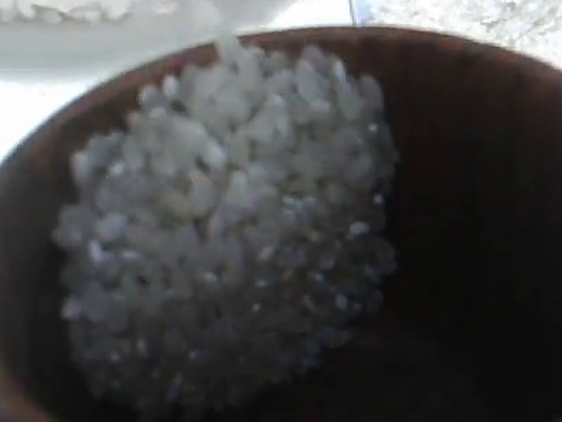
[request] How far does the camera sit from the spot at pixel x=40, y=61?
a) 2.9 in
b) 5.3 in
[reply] b
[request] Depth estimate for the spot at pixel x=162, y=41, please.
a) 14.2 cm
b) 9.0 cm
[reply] a
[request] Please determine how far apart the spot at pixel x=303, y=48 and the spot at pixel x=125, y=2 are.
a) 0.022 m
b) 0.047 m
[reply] b
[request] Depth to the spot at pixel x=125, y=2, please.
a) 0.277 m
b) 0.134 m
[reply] b
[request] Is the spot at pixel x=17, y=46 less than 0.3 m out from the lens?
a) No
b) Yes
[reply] b
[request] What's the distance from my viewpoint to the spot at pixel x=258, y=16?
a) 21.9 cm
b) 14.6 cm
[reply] b
